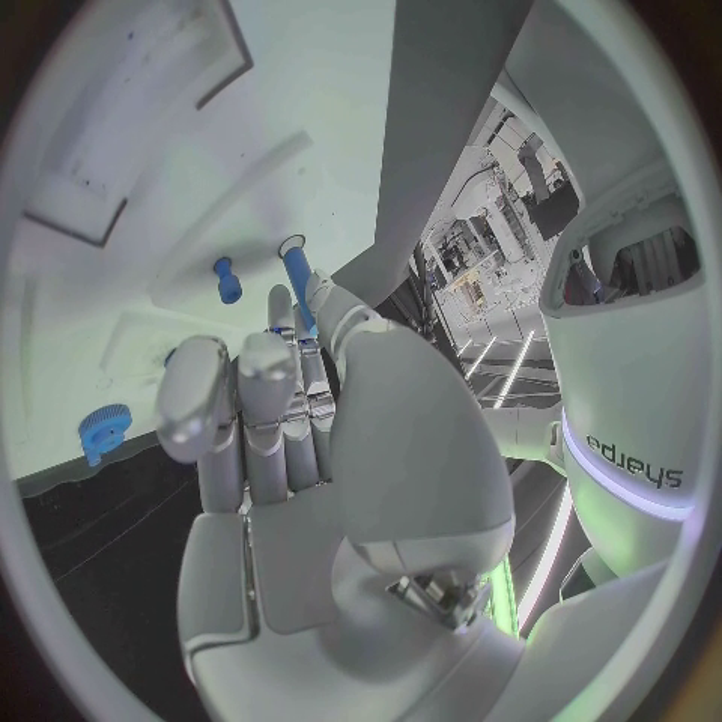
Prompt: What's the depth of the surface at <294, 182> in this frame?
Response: approx. 9.4 cm

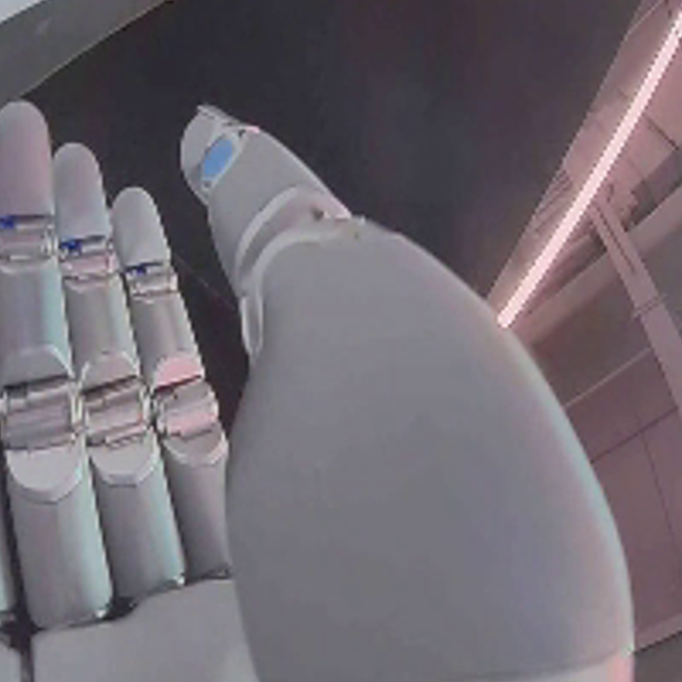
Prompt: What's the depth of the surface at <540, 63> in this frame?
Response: approx. 100.5 cm

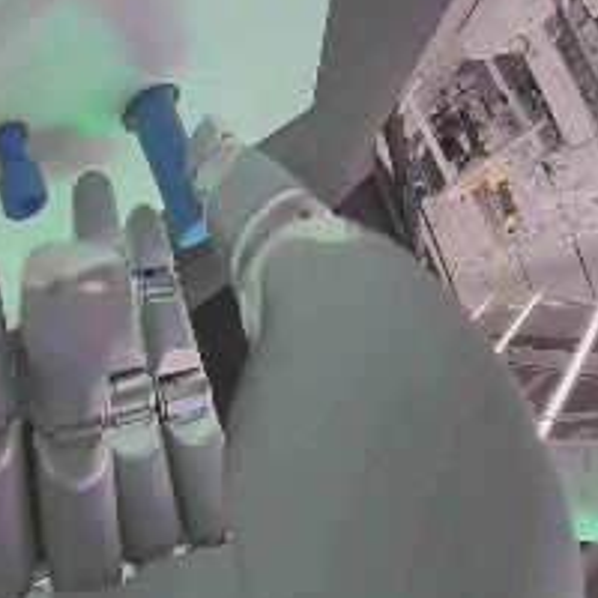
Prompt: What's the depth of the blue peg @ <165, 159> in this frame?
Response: approx. 11.9 cm

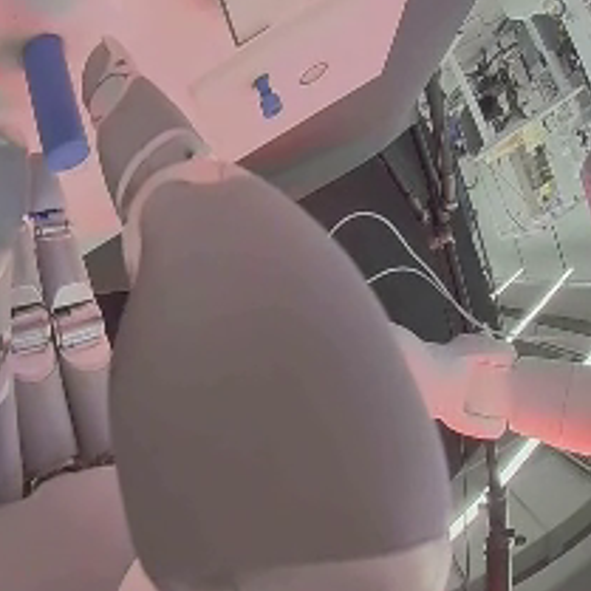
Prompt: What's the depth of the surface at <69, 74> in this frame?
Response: approx. 10.6 cm

